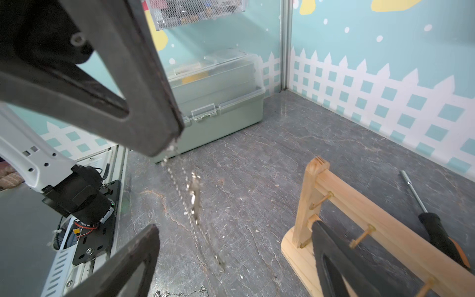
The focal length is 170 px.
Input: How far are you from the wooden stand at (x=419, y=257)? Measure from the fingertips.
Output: 14.5 centimeters, roughly.
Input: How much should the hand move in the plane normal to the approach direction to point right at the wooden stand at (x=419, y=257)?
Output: It's 13.9 centimeters to the right and 3.9 centimeters down.
